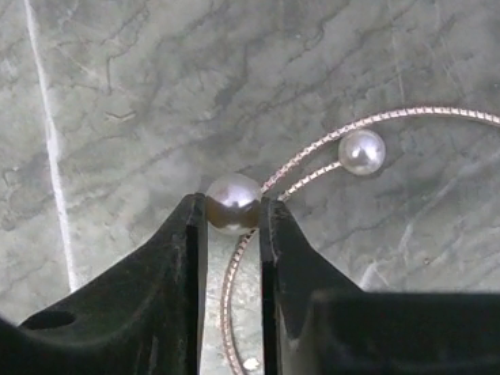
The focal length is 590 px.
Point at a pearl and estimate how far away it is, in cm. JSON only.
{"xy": [235, 190], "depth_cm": 15.3}
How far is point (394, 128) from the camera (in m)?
0.15
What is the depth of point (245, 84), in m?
0.15
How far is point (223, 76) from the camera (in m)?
0.15
